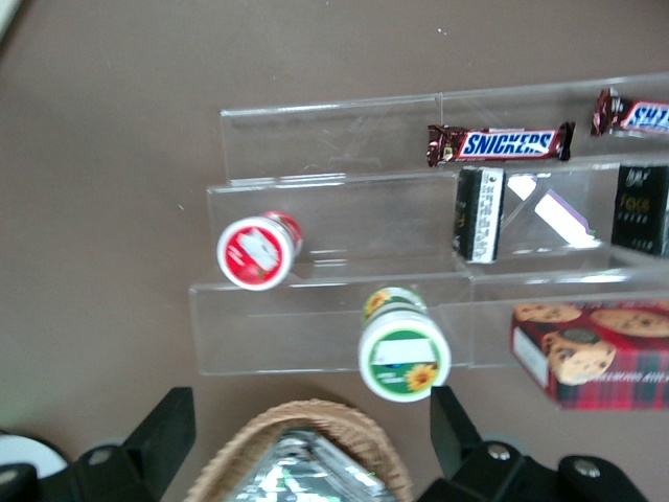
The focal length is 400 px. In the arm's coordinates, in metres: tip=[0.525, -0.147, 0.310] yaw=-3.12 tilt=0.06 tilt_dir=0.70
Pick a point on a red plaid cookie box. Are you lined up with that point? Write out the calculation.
Red plaid cookie box: at (596, 355)
Going straight down, the gripper lands at: (344, 252)
Error right in the image ≈ 0.159 m
Error up in the image ≈ -0.026 m
Image right, in the arm's axes = (cos(yaw), sin(yaw)) = (cos(-3.12), sin(-3.12)) = (-1.000, -0.022)
Image up, in the arm's axes = (-sin(yaw), cos(yaw)) = (0.022, -1.000)
Move = error right × image right + error up × image up = 0.159 × (-1.000, -0.022) + (-0.026) × (0.022, -1.000) = (-0.160, 0.023) m
Goal = tip + move = (0.525, -0.147) + (-0.160, 0.023) = (0.365, -0.124) m
Length of the move = √((-0.160)² + 0.023²) = 0.162 m
Lined up (within 0.02 m)? 0.162 ≥ 0.02, so no
